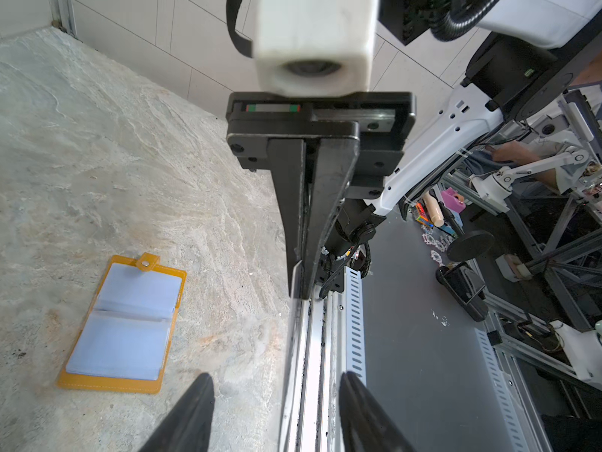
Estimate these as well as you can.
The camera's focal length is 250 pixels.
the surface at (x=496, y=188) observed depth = 1246 millimeters
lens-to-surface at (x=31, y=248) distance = 295 millimeters
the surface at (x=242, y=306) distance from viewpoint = 398 millimeters
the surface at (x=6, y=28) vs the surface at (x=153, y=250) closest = The surface at (x=153, y=250)
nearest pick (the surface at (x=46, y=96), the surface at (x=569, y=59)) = The surface at (x=569, y=59)
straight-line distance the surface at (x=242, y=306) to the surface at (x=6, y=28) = 731 millimeters
